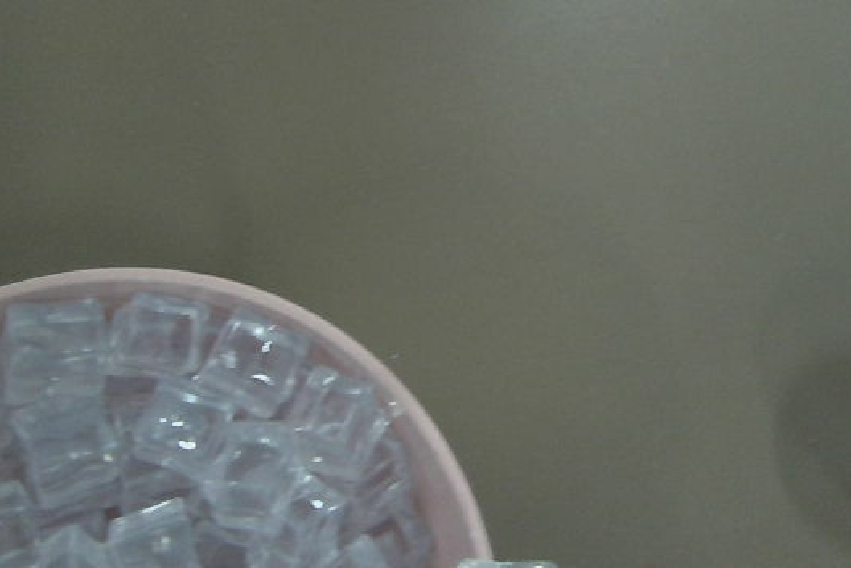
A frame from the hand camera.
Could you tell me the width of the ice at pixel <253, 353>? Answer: My estimate is 2.6 cm.
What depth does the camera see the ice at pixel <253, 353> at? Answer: Maybe 22.3 cm.
